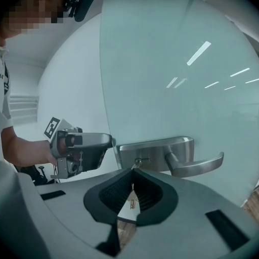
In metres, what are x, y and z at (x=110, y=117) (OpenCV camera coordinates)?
(-0.044, -0.028, 0.176)

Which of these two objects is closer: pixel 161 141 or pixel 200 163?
pixel 200 163

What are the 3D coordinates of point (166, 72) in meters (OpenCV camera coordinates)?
(0.083, -0.130, 0.137)

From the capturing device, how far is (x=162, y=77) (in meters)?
0.141

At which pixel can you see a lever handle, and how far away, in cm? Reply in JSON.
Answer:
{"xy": [197, 165], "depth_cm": 8.6}

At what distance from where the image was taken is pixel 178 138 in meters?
0.142

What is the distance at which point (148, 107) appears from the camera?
0.513 feet

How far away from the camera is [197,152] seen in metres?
0.142

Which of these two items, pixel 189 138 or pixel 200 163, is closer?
pixel 200 163

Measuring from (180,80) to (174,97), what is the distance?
0.044 m

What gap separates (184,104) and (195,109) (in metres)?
0.032

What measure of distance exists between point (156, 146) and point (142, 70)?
17.1 cm

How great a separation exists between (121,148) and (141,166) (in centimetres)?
5.6

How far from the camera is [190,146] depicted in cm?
13.1

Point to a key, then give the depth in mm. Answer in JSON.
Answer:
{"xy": [136, 163], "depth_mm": 149}

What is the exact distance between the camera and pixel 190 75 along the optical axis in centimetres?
12.5

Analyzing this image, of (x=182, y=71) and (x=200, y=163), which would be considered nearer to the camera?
(x=200, y=163)

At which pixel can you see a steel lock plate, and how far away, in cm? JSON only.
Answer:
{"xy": [153, 154], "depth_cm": 14.4}

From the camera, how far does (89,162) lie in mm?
167

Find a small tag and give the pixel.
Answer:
[132,203]

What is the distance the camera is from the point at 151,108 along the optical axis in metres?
0.155
